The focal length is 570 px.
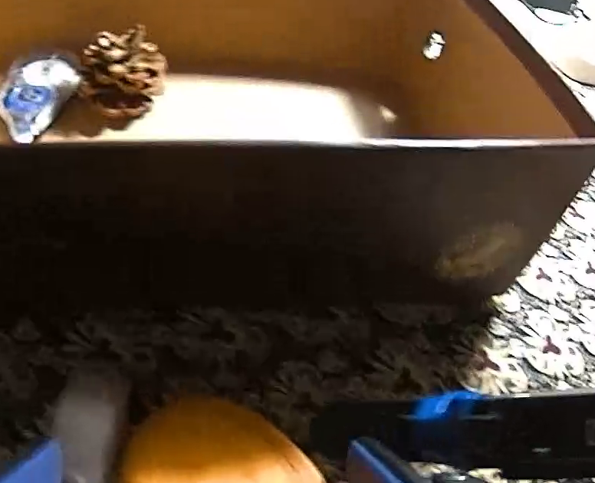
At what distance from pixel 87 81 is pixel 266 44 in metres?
0.126

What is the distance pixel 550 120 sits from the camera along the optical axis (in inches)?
9.85

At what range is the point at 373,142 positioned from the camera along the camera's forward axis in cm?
16.4

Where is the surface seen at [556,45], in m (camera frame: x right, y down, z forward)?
(0.264, -0.201, 0.512)

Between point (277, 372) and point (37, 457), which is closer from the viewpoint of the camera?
point (37, 457)

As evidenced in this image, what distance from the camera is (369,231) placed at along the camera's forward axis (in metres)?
0.206

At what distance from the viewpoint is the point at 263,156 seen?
0.517 feet

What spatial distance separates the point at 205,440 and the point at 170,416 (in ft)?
0.047

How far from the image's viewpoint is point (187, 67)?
351 millimetres

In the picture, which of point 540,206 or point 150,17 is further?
point 150,17

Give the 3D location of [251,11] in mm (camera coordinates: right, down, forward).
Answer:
(-25, -145, 340)

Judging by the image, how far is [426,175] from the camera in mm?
183

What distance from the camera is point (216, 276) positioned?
0.214 meters

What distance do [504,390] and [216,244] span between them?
15.7 centimetres

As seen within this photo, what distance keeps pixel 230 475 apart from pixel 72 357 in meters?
0.082

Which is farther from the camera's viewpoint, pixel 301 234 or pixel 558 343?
pixel 558 343

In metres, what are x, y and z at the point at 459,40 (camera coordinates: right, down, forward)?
(0.100, -0.122, 0.322)

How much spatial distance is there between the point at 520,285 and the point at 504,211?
101mm

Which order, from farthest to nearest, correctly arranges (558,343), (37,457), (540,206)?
(558,343), (540,206), (37,457)

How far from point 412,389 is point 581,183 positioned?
118 millimetres

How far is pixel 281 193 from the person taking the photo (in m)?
0.175

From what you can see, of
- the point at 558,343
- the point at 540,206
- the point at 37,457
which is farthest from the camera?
the point at 558,343

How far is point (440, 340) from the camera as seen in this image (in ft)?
0.866
